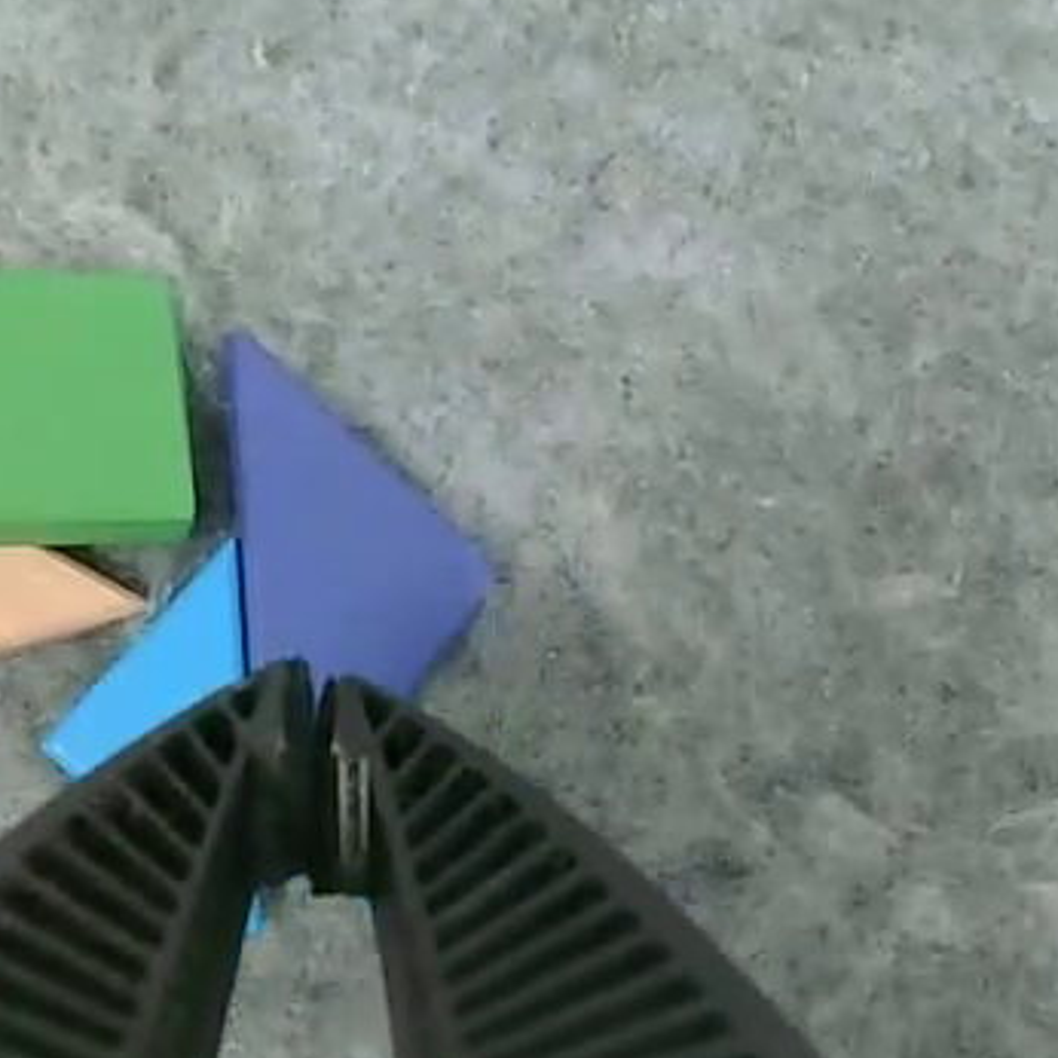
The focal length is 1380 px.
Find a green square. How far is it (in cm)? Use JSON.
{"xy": [38, 429], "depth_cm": 16.6}
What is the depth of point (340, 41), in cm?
20.2
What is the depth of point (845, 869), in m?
0.183
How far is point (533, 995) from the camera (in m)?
0.089
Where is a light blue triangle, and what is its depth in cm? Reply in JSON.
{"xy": [188, 655], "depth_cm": 16.8}
